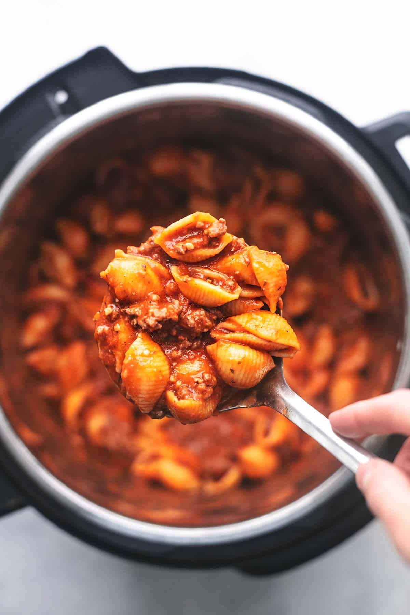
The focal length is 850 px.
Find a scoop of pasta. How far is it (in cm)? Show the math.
Pixel: (192, 318)
Endpoints: (131, 399), (246, 245)
Apparent size = sqrt((246 - 131)^2 + (399 - 245)^2) = 192 px
Actual size: about 8.3 cm
Distance from the camera = focal length * actual size / apparent size = 850 * 8.3 / 192 = 36.7 cm
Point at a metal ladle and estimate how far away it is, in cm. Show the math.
Pixel: (299, 415)
Endpoints: (253, 387), (369, 460)
Apparent size = sqrt((369 - 253)^2 + (460 - 387)^2) = 137 px
Actual size: about 6.2 cm
Distance from the camera = focal length * actual size / apparent size = 850 * 6.2 / 137 = 38.5 cm
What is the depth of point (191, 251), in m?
0.369
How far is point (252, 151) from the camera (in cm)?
49.8
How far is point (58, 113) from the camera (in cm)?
44.5
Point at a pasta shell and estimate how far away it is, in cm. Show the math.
Pixel: (259, 332)
Endpoints: (217, 324), (299, 344)
Apparent size = sqrt((299 - 217)^2 + (344 - 324)^2) = 84 px
Actual size: about 3.6 cm
Distance from the camera = focal length * actual size / apparent size = 850 * 3.6 / 84 = 36.4 cm
